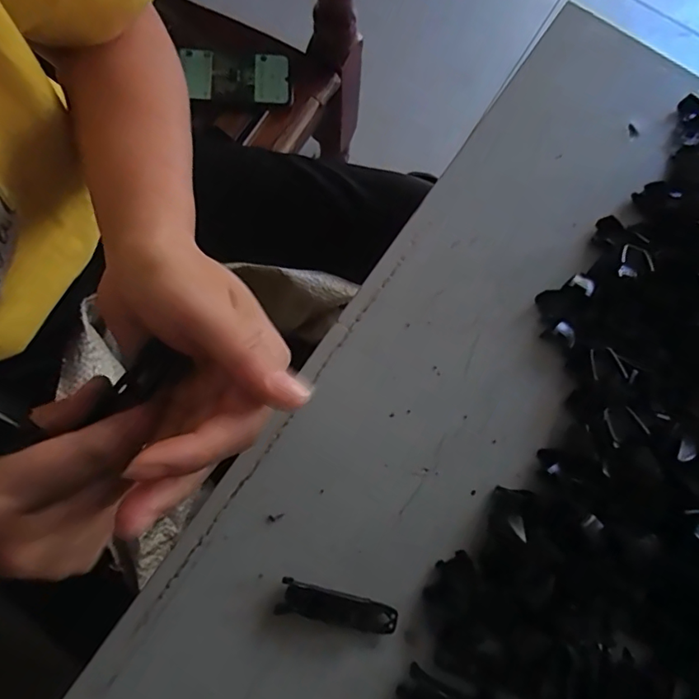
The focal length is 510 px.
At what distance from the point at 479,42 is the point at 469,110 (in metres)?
0.160

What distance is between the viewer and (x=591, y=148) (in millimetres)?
355

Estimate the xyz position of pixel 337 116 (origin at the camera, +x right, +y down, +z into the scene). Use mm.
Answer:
(-18, -359, 783)

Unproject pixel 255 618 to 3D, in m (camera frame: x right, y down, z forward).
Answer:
(-0.051, 0.146, 0.275)

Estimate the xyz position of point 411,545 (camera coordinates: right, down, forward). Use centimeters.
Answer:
(3.5, 11.1, 28.8)

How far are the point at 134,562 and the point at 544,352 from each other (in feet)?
1.024

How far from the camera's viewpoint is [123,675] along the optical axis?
26.8cm

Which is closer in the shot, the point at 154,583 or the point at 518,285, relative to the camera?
the point at 154,583

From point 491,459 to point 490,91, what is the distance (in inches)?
49.79

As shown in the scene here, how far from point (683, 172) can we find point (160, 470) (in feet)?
1.239

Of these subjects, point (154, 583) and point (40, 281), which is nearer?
point (154, 583)

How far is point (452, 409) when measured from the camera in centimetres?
30.9

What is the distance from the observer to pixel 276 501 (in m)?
0.291

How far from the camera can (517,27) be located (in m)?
1.222

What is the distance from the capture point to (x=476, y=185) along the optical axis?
343 mm

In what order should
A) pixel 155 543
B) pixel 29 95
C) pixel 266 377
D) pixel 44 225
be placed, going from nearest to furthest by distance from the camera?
pixel 266 377
pixel 29 95
pixel 44 225
pixel 155 543

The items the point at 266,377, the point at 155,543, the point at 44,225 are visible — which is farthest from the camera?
the point at 155,543

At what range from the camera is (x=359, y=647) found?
0.276 m

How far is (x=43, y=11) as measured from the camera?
0.792ft

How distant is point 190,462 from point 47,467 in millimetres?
57

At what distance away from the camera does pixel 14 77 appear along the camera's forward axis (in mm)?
244

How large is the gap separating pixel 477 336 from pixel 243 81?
0.500 metres

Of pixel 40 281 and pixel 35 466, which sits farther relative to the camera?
pixel 40 281
